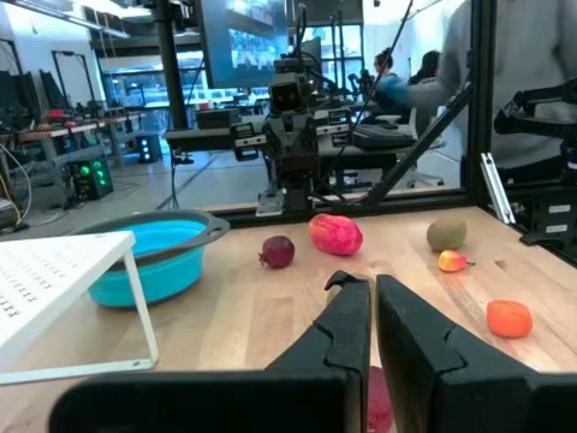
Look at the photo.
the red fruit at x=334, y=230 breadth (cm)	5.5
the red fruit at x=334, y=230 to the blue bowl at x=174, y=232 dist (cm)	24.1
length of the red fruit at x=334, y=230 (cm)	8.5
